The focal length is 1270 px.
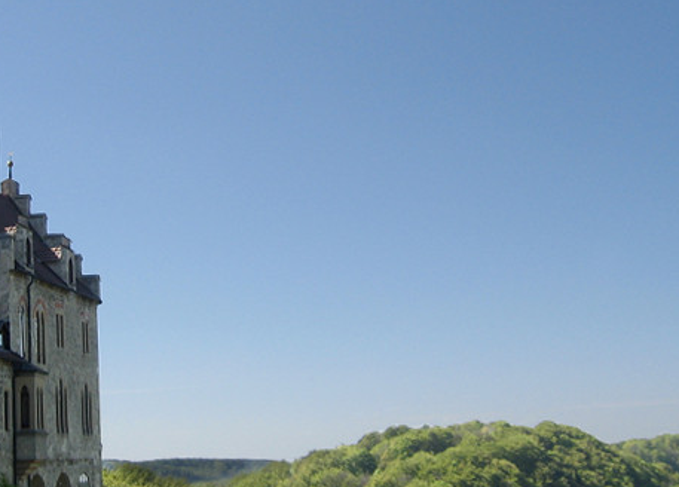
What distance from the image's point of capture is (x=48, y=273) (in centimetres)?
5225

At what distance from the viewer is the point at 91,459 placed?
2199 inches

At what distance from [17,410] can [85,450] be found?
8596 millimetres

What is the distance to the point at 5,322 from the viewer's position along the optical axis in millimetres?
46967

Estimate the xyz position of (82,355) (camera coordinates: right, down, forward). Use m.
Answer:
(-11.33, 4.95, 55.26)

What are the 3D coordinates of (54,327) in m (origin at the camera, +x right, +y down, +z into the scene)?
(-11.89, 3.51, 52.18)

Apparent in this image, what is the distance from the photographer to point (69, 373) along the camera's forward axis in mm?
53312

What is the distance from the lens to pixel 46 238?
56649 millimetres

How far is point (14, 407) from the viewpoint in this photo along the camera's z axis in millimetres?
46921

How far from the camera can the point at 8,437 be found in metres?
46.2

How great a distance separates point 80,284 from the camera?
5620 cm

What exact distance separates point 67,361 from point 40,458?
22.9 ft

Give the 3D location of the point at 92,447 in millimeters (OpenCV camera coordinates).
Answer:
(-11018, 9138, 56106)

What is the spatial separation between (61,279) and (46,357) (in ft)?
12.7

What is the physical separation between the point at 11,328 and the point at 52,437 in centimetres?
559

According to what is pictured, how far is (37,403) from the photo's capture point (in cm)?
4758
